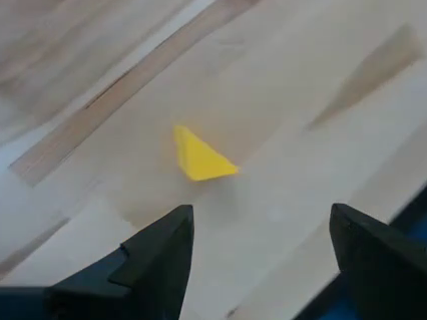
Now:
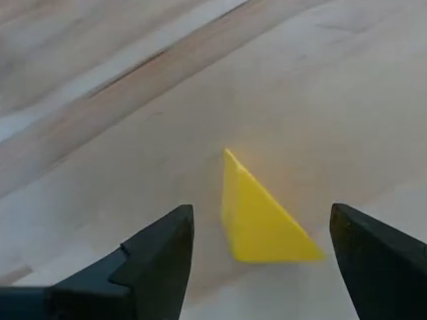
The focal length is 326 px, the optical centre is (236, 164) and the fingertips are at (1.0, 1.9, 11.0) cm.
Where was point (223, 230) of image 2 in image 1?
[181, 170]
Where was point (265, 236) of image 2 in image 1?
[206, 166]
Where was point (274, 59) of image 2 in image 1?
[194, 67]
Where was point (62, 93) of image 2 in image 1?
[68, 108]
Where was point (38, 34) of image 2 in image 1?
[49, 75]
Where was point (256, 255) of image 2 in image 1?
[203, 177]
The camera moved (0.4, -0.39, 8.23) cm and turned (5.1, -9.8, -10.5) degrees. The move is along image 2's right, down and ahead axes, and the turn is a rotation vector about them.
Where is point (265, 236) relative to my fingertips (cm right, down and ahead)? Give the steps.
Match in image 1: (206, 166)
Lens distortion: small
With the camera's turn undone = (206, 166) rotated by (-5.1, 9.8, 10.5) degrees = (259, 195)
Disparity in y = 195 - 236 = -41 px
Pixels from centre = 195 - 164 = 31 px
Depth = (focal length * move down - pixels from centre * move ahead) / disparity = (326 * (-0.39) - 31 * 8.23) / (-41) = (-127.14 - 255.13) / (-41) = -382.27 / (-41) = 9.3 cm
Right of the camera = (x - centre x) * depth / focal length = (265 - 236) * 9.3 / 326 = 0.8 cm
Down from the camera = (y - centre y) * depth / focal length = (236 - 164) * 9.3 / 326 = 2.1 cm
Offset = (right, down, depth) - fingertips = (0.8, 2.1, 9.3) - (1.0, 1.9, 11.0) = (-0.2, 0.2, -1.7) cm
Between the fingers? yes
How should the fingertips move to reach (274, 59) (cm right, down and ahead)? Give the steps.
Match in image 1: (194, 67)
Lens distortion: small
With the camera's turn undone = (194, 67) rotated by (-5.1, 9.8, 10.5) degrees = (265, 97)
Disparity in y = 97 - 59 = 38 px
Pixels from centre = 97 - 164 = -67 px
Depth = (focal length * move down - pixels from centre * move ahead) / disparity = (326 * (-0.39) - (-67) * 8.23) / 38 = (-127.14 - (-551.41)) / 38 = 424.27 / 38 = 11.2 cm
Right of the camera = (x - centre x) * depth / focal length = (274 - 236) * 11.2 / 326 = 1.3 cm
Down from the camera = (y - centre y) * depth / focal length = (59 - 164) * 11.2 / 326 = -3.6 cm
Offset = (right, down, depth) - fingertips = (1.3, -3.6, 11.2) - (1.0, 1.9, 11.0) = (0.3, -5.5, 0.2) cm
Between the fingers? no
